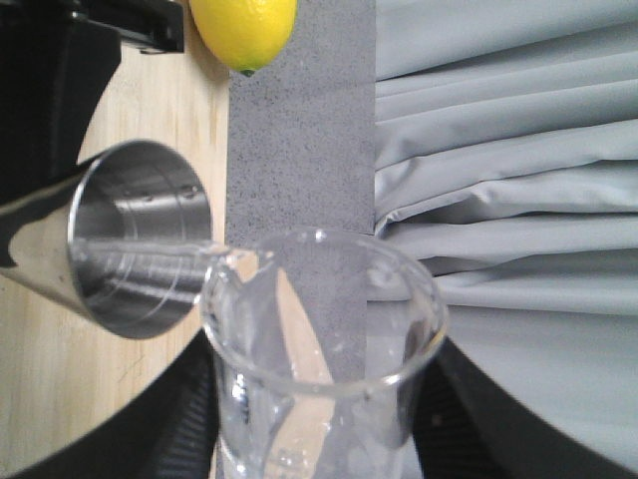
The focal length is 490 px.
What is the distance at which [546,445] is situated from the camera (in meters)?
0.07

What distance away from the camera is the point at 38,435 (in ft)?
0.70

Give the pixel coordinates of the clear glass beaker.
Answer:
(324, 340)

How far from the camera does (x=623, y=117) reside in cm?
51.7

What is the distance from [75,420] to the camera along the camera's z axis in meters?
0.23

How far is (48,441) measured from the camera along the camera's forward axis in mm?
217

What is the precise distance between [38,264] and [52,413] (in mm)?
138

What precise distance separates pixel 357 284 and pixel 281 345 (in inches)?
1.01

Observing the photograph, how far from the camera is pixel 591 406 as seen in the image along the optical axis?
525mm

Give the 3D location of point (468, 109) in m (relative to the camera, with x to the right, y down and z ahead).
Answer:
(0.170, -0.140, 0.575)

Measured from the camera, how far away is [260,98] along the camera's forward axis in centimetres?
40.5

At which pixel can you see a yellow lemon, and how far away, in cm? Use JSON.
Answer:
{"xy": [244, 30], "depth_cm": 28.0}

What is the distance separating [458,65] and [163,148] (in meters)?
0.57

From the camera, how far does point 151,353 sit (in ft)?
0.89

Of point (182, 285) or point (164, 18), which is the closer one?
point (182, 285)

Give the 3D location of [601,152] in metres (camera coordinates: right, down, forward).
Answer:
(0.283, -0.078, 0.501)

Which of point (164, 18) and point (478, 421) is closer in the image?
point (478, 421)

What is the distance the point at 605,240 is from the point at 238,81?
390mm

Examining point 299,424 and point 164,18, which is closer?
point 299,424
